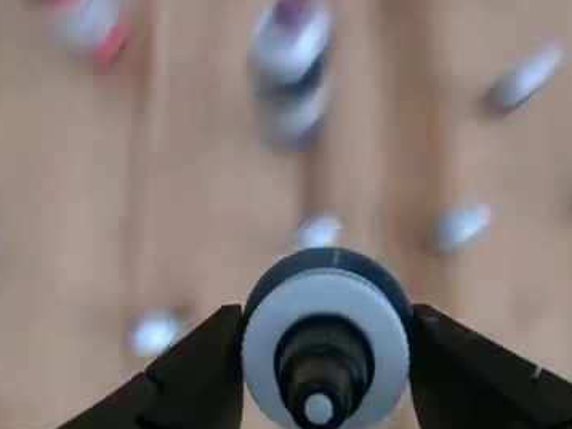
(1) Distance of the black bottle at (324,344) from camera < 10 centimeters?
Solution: yes
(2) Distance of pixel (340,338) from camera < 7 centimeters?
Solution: no
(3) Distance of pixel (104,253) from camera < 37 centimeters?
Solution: yes
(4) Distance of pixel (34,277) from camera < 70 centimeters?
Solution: yes
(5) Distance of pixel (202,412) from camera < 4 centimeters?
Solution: no
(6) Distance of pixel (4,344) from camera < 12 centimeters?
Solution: no
